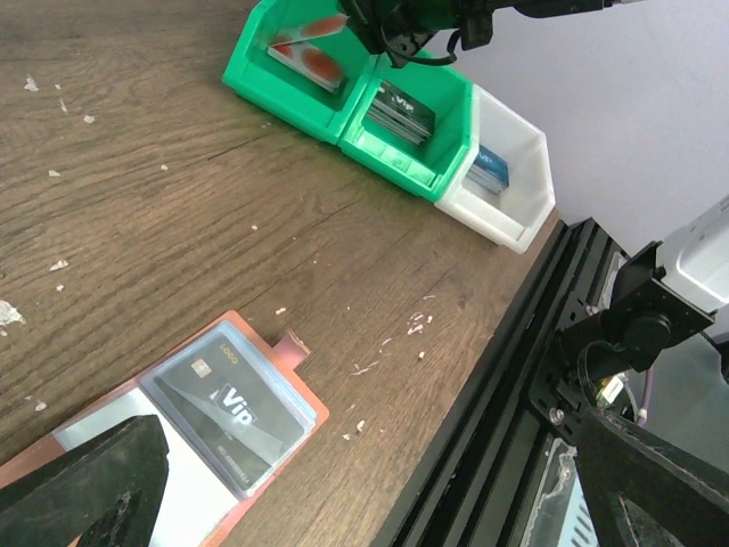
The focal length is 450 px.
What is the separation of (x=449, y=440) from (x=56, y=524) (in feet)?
1.100

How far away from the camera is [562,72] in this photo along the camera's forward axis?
24.67 inches

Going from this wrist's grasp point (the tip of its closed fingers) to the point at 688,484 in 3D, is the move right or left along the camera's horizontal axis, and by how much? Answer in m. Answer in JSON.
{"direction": "right", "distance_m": 0.044}

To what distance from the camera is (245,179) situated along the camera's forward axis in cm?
39.6

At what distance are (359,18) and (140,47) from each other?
207mm

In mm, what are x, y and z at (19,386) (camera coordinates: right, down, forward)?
(-190, 60, 240)

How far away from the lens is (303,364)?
333 mm

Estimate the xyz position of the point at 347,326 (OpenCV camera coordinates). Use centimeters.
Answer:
(-1.8, 4.1, 37.0)

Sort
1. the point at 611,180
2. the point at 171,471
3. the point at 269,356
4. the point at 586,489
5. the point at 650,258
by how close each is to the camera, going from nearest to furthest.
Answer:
1. the point at 586,489
2. the point at 171,471
3. the point at 269,356
4. the point at 650,258
5. the point at 611,180

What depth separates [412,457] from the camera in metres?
0.338

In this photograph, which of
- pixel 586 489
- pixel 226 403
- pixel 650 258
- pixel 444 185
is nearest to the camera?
pixel 586 489

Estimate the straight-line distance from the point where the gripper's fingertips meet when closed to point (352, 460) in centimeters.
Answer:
23.8

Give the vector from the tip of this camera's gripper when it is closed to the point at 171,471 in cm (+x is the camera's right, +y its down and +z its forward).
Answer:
(-11.1, 7.3, 15.2)

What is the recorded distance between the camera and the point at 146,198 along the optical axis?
0.337m

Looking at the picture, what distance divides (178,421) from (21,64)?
1.005 ft

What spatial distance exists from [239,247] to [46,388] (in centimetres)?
15.9

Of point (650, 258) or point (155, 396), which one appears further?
point (650, 258)

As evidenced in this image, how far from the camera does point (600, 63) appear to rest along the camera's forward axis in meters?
0.599

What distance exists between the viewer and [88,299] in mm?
280

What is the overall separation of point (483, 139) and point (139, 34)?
41.3 centimetres

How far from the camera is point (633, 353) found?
400 mm

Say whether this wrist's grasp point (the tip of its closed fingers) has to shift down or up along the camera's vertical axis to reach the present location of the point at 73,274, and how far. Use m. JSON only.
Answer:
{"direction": "up", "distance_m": 0.037}

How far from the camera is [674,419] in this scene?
52.9cm

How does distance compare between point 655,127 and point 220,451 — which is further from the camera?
point 655,127

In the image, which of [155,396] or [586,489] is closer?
[586,489]

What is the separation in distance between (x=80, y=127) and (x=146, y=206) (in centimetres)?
8.3

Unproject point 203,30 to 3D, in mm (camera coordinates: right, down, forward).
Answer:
(-177, -264, 472)
